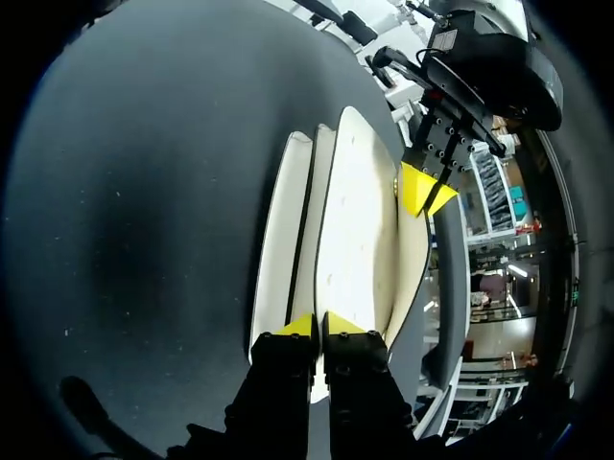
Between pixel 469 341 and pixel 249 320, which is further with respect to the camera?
pixel 469 341

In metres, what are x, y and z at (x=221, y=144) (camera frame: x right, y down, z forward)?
(-0.079, -0.076, 0.139)

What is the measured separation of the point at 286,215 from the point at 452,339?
1010 mm

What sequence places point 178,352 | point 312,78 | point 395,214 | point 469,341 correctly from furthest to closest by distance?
1. point 469,341
2. point 312,78
3. point 395,214
4. point 178,352

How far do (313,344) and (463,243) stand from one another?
1550 mm

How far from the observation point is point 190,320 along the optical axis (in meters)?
0.105

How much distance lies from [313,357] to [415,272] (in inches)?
4.26

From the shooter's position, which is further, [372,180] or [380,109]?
[380,109]

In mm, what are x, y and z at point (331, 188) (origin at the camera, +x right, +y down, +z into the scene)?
(8, -29, 115)

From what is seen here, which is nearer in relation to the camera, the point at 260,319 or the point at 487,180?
the point at 260,319

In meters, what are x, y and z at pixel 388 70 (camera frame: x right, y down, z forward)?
(1.134, -2.734, 2.323)

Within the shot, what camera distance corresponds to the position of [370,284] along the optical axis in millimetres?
144

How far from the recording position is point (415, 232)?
0.506 ft

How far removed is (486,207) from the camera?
1837 millimetres

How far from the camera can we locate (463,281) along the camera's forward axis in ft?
3.535

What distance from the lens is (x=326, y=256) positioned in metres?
0.111

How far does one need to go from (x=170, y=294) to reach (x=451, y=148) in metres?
0.230

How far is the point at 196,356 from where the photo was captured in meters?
0.101

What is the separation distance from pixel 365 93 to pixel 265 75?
304 millimetres

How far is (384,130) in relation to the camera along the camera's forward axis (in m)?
0.399

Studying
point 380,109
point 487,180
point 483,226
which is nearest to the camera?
point 380,109

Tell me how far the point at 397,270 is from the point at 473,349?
488.0 centimetres

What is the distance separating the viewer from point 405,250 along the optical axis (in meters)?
0.164
